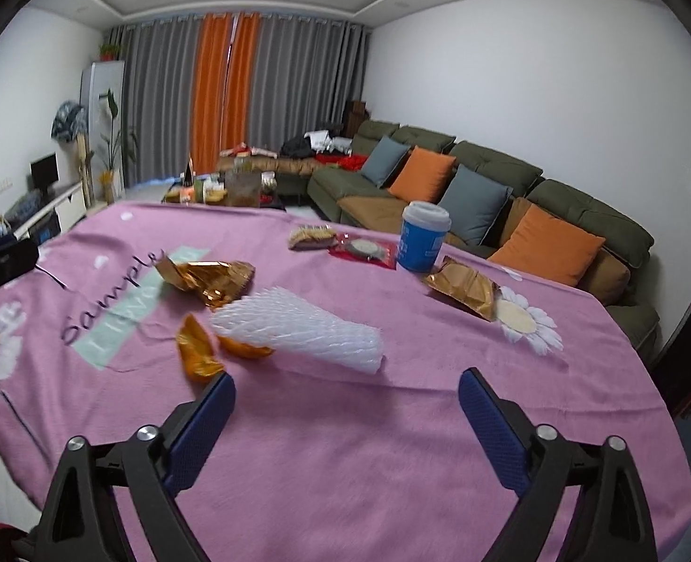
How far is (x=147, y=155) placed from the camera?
2787 millimetres

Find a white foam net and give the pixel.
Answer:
(306, 332)

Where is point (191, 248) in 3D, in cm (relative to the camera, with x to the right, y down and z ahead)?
(-19.0, -4.2, 31.8)

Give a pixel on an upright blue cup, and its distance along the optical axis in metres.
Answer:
(421,243), 0.329 metres

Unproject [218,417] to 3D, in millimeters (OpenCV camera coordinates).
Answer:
(-45, 48, 87)

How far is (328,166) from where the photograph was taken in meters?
2.328

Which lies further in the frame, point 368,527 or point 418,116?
point 418,116

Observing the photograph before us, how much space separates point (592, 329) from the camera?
0.298 metres

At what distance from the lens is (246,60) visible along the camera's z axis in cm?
261.3

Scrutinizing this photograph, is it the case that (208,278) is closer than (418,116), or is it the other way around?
(208,278)

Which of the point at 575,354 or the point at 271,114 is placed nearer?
the point at 575,354

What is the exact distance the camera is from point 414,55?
221.1cm

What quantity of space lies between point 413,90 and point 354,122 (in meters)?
1.002

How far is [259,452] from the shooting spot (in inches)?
5.47

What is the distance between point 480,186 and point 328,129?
8.296ft

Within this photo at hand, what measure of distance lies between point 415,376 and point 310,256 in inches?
7.54

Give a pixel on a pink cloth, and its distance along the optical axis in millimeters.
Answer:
(437, 417), 173 millimeters

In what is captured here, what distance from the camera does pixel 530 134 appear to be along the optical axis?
133.6 centimetres

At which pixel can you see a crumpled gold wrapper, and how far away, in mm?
(212, 278), 250 mm

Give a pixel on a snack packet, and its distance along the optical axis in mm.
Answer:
(313, 237), 352 mm

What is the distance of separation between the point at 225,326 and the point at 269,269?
140 mm

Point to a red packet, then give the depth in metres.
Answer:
(367, 251), 0.362 metres

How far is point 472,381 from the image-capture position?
9.5cm
